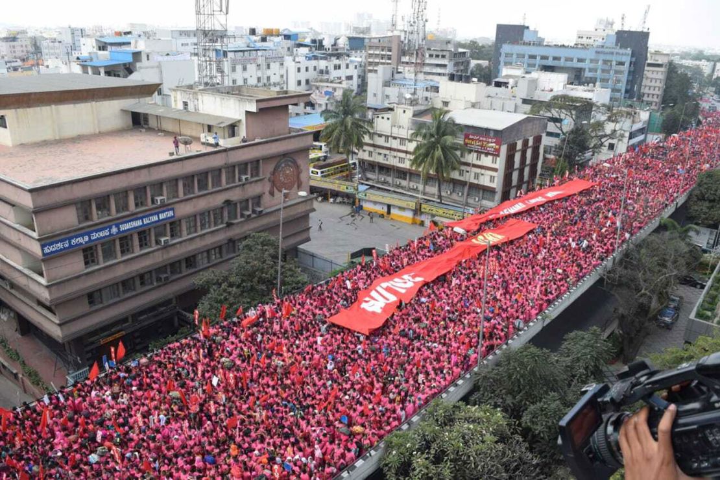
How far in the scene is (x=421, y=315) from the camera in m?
26.1

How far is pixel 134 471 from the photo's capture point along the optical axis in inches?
672

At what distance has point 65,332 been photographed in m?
29.0

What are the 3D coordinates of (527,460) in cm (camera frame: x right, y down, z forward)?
(532, 700, 1820)

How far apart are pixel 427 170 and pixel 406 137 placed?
6914 millimetres

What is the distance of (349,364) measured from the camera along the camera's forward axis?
22500mm

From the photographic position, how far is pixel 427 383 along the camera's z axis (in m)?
21.2

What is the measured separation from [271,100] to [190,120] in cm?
536

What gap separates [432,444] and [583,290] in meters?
17.2

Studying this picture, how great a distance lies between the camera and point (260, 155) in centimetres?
3631

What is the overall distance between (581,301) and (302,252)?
19.6 m

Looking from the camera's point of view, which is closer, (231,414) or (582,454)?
(582,454)

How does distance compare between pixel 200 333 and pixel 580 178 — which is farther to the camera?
pixel 580 178

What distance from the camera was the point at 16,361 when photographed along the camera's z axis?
32.2 metres

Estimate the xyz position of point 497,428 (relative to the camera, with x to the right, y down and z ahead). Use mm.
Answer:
(4388, 6027, 18359)

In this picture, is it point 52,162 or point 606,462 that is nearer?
point 606,462

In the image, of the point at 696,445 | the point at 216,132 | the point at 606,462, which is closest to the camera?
the point at 696,445

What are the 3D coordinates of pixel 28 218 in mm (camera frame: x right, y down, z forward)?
(-16421, -1043, 28406)

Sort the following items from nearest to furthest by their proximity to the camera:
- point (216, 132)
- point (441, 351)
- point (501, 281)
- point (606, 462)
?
1. point (606, 462)
2. point (441, 351)
3. point (501, 281)
4. point (216, 132)

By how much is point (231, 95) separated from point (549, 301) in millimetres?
23111

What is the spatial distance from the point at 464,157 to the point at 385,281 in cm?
2873

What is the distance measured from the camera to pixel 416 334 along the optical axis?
2477 centimetres

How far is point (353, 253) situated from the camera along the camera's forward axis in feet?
146
